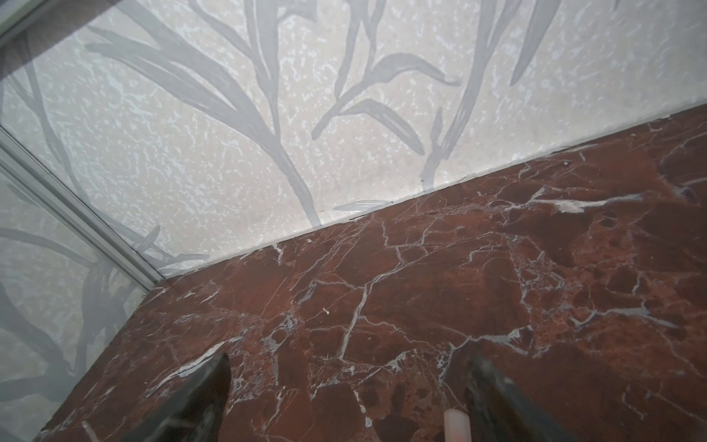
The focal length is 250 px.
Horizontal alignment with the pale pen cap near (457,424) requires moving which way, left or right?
right
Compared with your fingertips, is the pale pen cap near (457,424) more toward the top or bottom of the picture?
bottom
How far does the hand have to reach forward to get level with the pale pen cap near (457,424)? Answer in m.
0.024
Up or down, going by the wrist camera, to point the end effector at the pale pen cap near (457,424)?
down
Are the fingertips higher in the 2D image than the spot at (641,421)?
yes
